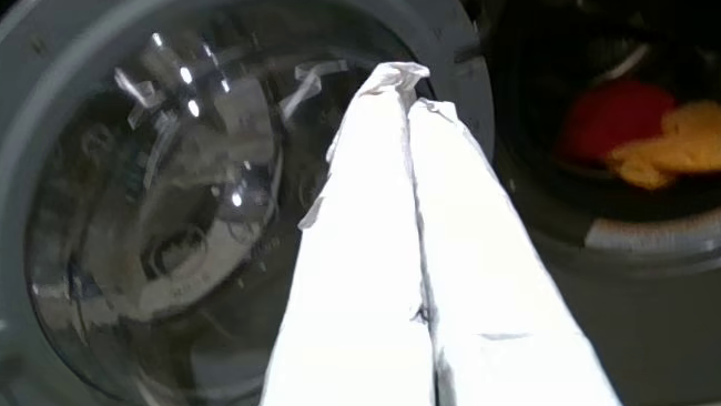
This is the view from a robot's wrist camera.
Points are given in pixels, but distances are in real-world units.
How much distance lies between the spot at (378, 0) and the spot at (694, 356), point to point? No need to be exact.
792 mm.
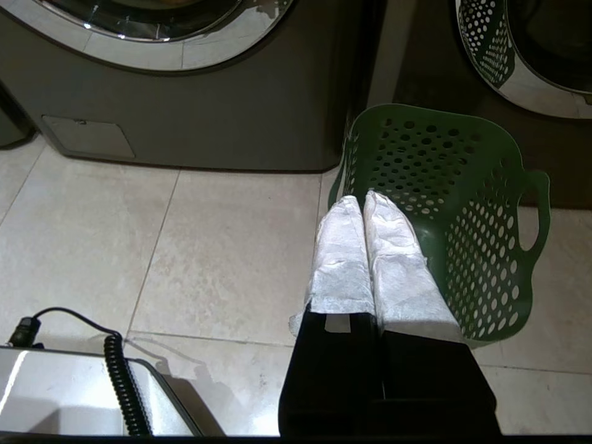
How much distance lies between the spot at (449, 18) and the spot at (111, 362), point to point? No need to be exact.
664 mm.
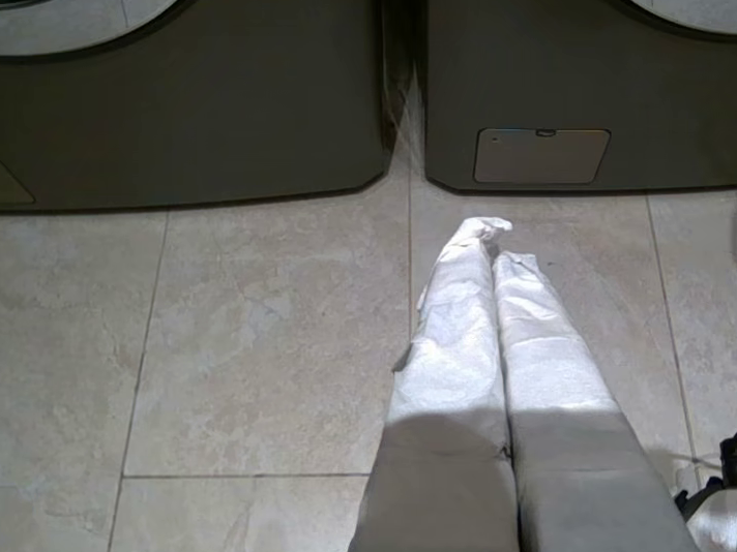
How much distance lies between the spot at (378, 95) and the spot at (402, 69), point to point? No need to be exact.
162 mm.
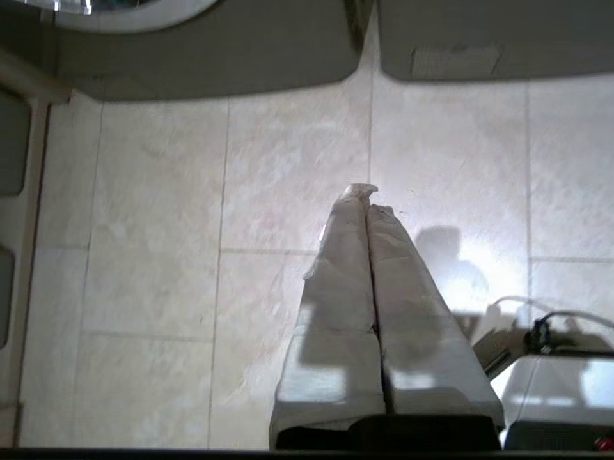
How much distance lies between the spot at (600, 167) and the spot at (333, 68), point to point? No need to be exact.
619 mm.
